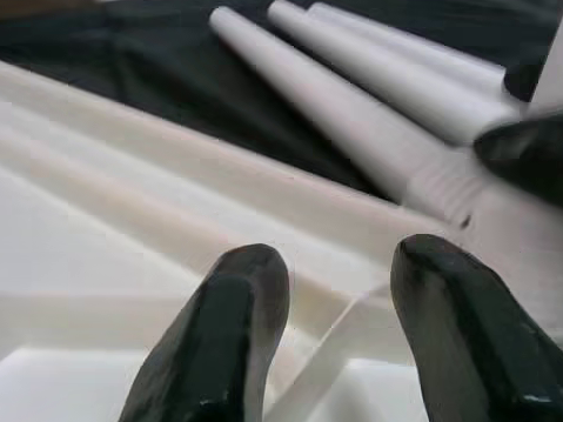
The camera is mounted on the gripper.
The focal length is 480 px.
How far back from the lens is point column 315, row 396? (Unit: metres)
0.149 m
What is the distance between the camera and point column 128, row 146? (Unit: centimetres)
26.3 cm
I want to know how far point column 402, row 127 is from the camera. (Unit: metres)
0.242 m
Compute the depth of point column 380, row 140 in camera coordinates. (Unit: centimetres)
23.9 cm
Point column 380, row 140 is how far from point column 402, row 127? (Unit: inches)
0.5 in
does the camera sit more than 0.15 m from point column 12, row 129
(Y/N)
Y
